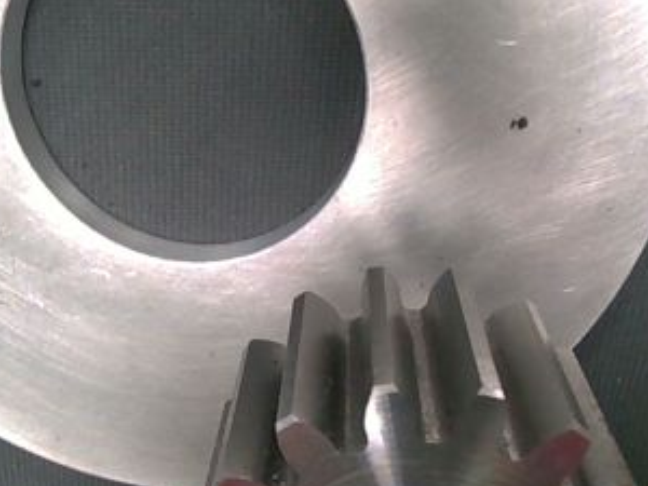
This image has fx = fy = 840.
Q1. quick check: the surface at (119, 482) or the surface at (361, 139) closer to cam?
A1. The surface at (361, 139)

Q2. How far is the surface at (571, 52) from me, looking through this camera?
A2. About 0.109 m

Q3. Let me know the depth of the flat round silver disc at (515, 50).
A3. About 0.109 m

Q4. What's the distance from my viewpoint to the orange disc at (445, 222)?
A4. Not found

